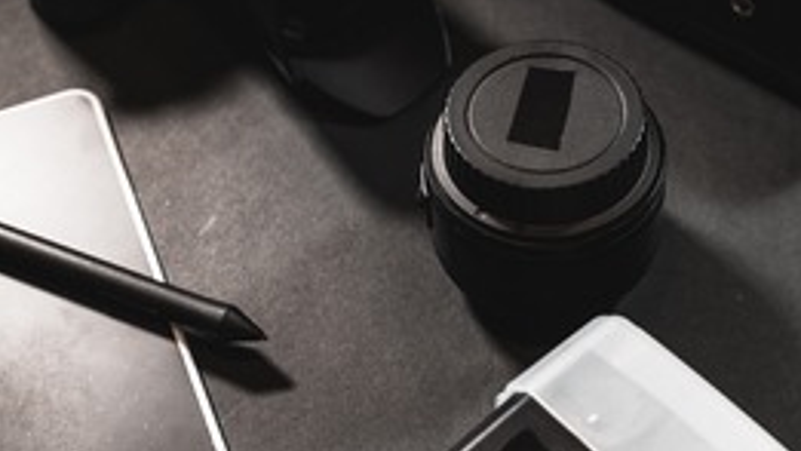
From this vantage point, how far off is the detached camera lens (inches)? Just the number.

27.4

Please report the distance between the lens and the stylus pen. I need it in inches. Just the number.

29.6

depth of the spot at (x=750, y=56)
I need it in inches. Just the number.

31.8

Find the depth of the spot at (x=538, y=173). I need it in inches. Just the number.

27.5

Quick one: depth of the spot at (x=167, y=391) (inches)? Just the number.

29.0

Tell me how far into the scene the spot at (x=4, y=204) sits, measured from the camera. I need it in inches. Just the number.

30.7

